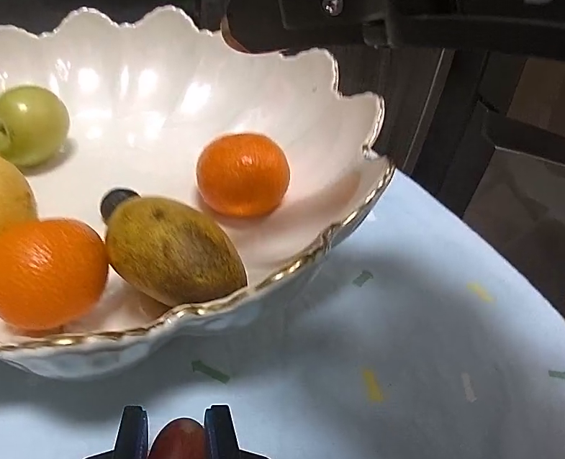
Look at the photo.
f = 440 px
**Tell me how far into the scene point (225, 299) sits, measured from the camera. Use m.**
0.114 m

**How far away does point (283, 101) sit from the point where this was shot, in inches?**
10.3 in

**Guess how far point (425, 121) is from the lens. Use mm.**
610 mm

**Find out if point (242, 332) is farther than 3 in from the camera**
yes

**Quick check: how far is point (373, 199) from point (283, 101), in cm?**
13.1 cm

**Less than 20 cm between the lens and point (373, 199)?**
yes

